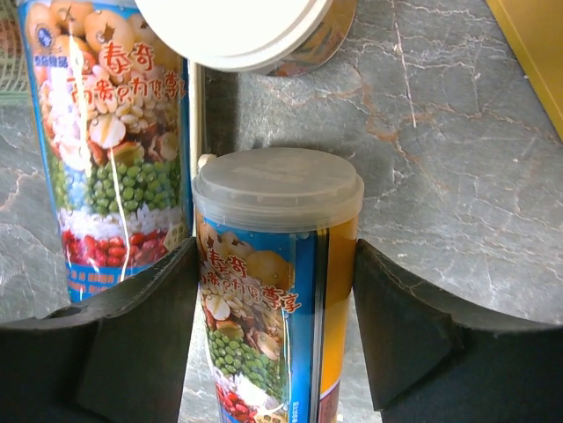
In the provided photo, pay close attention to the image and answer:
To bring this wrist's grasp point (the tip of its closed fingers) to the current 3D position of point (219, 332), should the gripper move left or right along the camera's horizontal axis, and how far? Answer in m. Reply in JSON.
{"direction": "left", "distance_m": 0.023}

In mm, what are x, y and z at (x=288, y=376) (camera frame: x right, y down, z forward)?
(3, 65, 136)

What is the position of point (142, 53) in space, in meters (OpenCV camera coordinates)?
(-0.052, -0.060, 0.129)

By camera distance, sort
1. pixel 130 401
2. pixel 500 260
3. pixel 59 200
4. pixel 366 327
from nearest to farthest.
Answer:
pixel 130 401
pixel 366 327
pixel 59 200
pixel 500 260

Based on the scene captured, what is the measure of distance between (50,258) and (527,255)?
0.980 feet

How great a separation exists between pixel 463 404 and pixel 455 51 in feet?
0.46

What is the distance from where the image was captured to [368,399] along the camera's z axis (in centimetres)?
21.4

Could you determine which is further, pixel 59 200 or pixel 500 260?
pixel 500 260

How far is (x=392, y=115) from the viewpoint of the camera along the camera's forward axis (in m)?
0.16

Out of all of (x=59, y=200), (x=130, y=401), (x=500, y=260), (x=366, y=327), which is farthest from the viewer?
(x=500, y=260)

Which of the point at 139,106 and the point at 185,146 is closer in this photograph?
the point at 139,106

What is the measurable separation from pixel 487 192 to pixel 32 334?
0.18 m

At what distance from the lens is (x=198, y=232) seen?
129 mm

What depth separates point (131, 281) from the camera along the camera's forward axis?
98 mm

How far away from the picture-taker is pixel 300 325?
126mm

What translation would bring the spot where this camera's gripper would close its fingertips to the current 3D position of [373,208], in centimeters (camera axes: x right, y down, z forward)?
(4.9, -1.9, 2.7)

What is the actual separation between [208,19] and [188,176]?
0.255 ft

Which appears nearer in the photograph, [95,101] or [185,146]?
[95,101]

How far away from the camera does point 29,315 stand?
27.3 centimetres

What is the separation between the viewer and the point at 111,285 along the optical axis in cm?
15.3

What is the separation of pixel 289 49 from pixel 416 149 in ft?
0.29

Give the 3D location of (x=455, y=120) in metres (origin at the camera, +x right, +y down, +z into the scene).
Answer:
(0.079, -0.042, 0.155)

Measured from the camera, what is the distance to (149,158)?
0.468ft

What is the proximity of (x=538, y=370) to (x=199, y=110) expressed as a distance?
0.15m

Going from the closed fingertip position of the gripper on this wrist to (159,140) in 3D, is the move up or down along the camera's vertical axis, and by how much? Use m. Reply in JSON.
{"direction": "up", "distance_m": 0.047}

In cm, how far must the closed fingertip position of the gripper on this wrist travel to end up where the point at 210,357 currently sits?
5.7

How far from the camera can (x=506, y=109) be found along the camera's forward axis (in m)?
0.15
